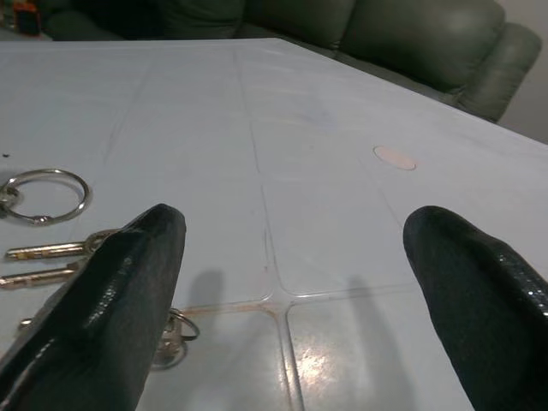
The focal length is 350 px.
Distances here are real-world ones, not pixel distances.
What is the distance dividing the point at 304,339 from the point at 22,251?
0.438 ft

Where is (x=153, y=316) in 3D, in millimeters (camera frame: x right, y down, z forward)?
(-26, 25, 76)

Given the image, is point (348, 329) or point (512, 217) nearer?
point (348, 329)

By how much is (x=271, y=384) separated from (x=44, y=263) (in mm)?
114

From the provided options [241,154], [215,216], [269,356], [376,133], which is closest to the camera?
[269,356]

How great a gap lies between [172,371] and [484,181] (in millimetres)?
382

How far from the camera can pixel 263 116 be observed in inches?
14.59

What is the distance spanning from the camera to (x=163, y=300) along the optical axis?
83 millimetres

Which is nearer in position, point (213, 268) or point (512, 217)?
point (213, 268)

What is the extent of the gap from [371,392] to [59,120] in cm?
27.0

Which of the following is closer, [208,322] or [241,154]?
[208,322]

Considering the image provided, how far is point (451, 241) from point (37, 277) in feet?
0.519

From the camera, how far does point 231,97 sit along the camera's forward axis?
39.4 cm

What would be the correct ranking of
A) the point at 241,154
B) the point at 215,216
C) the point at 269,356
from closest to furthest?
the point at 269,356 → the point at 215,216 → the point at 241,154

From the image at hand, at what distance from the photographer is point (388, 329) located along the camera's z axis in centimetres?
17.5

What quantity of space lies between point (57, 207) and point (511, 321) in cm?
20.2

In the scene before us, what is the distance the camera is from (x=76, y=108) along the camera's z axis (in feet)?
0.915

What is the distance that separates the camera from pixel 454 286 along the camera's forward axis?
7.9 centimetres

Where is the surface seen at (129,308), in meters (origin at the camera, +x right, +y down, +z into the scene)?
(-0.026, 0.020, 0.063)

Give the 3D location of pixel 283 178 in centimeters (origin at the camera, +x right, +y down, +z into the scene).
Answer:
(0.8, -1.7, 27.4)

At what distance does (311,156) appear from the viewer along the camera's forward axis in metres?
0.321

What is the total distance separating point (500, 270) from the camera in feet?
0.220

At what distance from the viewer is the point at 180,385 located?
0.128 meters
